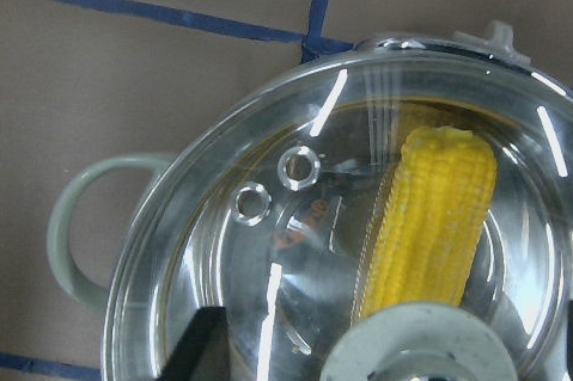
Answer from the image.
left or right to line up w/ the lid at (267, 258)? left
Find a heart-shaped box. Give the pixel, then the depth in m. heart-shaped box not found
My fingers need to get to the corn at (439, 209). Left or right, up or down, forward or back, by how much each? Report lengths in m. 0.028 m to the right, 0.002 m up, 0.103 m forward
